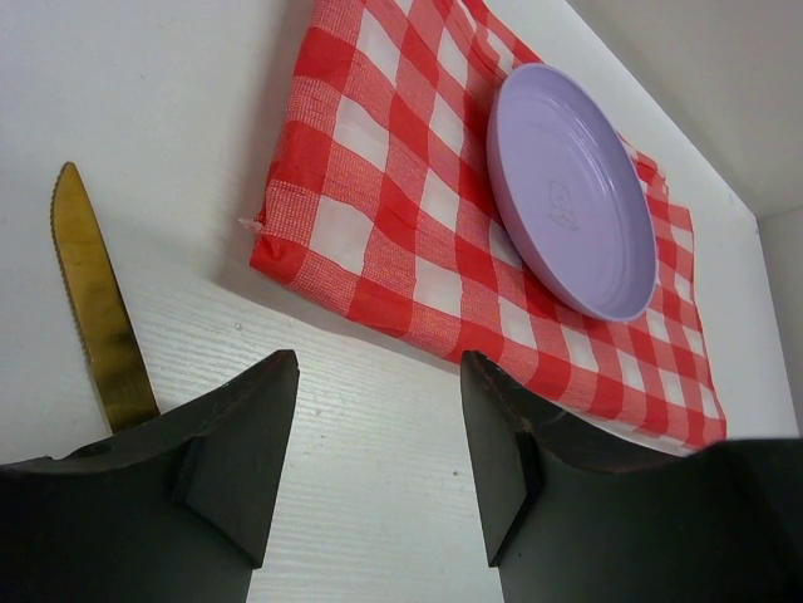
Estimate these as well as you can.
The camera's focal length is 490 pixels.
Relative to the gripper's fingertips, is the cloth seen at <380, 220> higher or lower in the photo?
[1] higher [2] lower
1
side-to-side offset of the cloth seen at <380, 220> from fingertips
left 0.5 centimetres
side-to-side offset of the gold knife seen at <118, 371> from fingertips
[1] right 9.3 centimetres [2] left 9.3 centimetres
2
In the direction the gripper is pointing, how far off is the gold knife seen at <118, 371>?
0.8 centimetres
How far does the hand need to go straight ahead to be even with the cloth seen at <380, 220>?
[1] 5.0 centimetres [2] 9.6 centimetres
2
